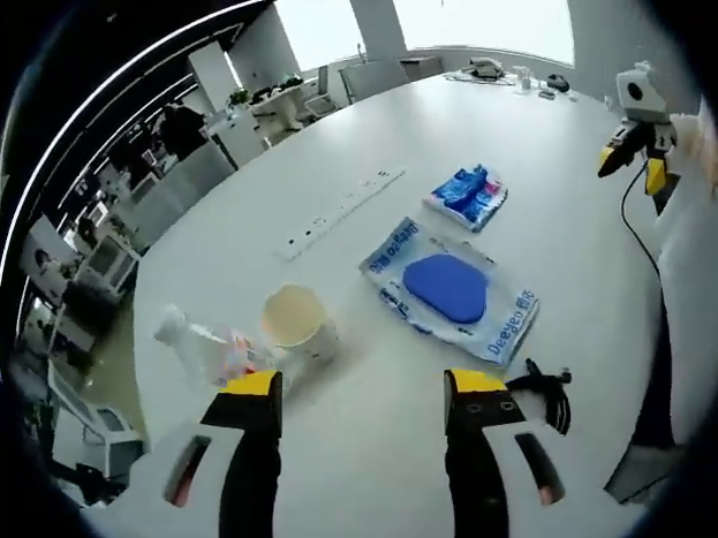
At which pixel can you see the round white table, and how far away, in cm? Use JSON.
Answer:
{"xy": [541, 119], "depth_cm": 51.4}

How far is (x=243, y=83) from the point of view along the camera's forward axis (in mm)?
3860

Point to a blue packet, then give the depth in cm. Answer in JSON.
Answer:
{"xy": [469, 197], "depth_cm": 34.0}

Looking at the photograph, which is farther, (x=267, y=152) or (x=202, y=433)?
(x=267, y=152)

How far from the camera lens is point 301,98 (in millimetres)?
2560

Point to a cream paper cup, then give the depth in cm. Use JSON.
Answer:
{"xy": [297, 321], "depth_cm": 22.7}

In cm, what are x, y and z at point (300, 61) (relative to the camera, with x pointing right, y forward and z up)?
(-102.3, 293.0, 351.7)

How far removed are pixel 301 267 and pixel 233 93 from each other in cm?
355.0

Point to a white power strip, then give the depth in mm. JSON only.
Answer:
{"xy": [339, 211], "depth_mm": 427}

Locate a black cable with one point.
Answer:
(546, 392)

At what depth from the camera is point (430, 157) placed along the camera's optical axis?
0.471 m

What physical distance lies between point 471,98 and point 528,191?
645mm

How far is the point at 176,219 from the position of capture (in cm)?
74.4

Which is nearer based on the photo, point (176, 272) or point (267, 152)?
point (176, 272)

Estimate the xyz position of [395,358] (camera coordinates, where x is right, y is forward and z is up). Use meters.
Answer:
(0.039, 0.248, -0.097)

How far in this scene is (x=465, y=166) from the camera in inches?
16.66

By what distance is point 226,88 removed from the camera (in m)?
3.630

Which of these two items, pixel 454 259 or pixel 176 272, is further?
pixel 176 272

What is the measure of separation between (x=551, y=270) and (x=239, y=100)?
372.5cm

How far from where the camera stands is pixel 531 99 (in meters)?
0.638

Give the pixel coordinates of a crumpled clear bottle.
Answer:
(205, 347)

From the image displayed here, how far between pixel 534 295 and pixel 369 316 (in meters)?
0.198

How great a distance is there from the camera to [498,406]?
72 mm
